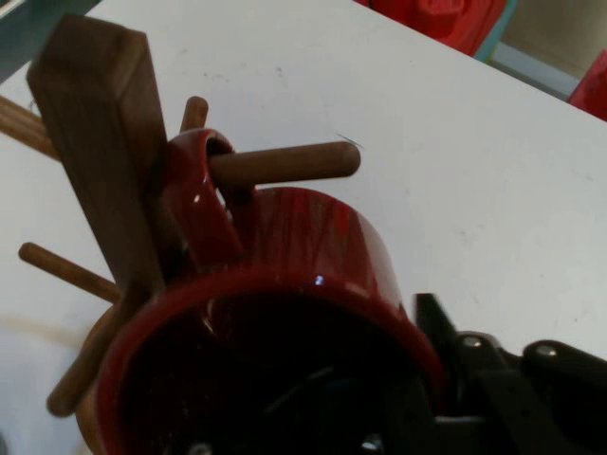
Which is farther from the spot the photo was taken from, the surface at 561,173 or the surface at 26,395? surface at 561,173
Am I right that the surface at 583,195 is closer to the camera than the surface at 489,42, or not? Yes or no? yes
At what distance from the camera does the surface at 57,245 appear? Answer in meters. Digits only. 0.459
